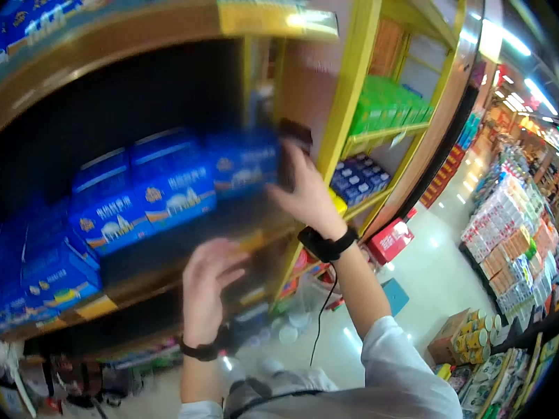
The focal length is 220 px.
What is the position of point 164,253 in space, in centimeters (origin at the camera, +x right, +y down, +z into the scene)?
(-20.7, 7.9, 34.3)

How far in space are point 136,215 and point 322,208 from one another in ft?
0.992

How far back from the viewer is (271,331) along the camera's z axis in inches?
45.16

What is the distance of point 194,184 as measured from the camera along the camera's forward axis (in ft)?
1.096

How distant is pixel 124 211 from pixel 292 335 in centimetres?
124.3

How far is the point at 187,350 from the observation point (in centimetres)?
23.7

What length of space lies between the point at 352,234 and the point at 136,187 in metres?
0.340

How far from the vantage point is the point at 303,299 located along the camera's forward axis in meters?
1.311

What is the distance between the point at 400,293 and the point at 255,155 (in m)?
1.489

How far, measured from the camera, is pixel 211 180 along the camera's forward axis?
352 mm

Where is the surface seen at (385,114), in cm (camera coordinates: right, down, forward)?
(19.7, -17.2, 33.1)

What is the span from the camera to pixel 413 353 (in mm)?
220

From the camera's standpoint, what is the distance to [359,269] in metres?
0.316

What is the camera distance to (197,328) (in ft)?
0.783

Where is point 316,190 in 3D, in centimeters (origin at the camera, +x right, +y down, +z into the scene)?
(5.6, -2.8, 31.9)

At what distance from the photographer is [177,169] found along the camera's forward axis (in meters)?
0.308

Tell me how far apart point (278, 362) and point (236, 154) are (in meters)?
1.263
